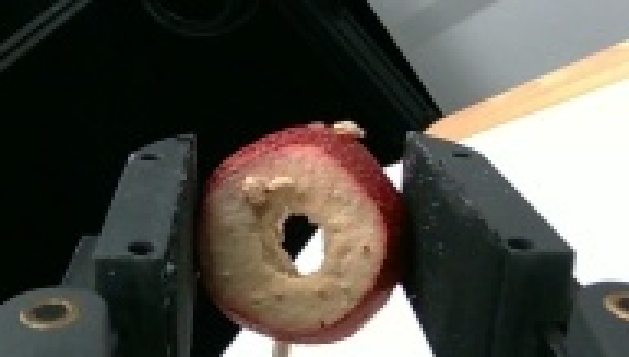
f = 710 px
point 90,185 camera depth (meters) = 1.28
distance camera to point 86,96 (meters) = 1.30
nearest pick (point 50,31, point 552,142) = point 552,142
